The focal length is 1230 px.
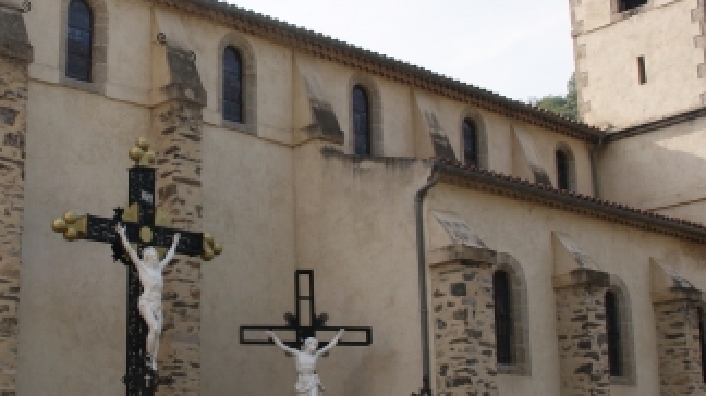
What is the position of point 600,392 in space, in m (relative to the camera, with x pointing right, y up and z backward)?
(4.48, -3.56, -23.00)

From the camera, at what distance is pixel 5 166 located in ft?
56.7

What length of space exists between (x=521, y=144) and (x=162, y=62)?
10.3m

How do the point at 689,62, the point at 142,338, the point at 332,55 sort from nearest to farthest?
the point at 142,338 < the point at 332,55 < the point at 689,62

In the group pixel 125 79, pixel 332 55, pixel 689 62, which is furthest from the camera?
pixel 689 62

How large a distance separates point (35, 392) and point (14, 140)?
372 centimetres

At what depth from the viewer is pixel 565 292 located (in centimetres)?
2350

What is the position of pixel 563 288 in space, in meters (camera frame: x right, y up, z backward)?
(3.91, -1.69, -23.51)

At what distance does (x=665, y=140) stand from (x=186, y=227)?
50.7 feet

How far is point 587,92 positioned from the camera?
3288 cm

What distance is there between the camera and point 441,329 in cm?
2006

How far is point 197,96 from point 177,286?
10.7 ft

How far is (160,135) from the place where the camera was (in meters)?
20.1

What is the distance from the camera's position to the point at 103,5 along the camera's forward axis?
2011 cm

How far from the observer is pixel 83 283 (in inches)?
733

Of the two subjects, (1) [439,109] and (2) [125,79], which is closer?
(2) [125,79]

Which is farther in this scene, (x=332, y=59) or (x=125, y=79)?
(x=332, y=59)

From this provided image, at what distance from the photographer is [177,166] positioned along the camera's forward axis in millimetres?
19714

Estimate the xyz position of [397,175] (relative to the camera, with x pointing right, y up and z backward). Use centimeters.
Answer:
(75, 39, -2118)

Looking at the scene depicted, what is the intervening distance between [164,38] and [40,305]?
17.4ft

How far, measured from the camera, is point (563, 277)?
23.5 metres

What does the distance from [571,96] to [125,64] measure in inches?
2023

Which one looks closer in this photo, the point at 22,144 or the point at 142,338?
the point at 142,338
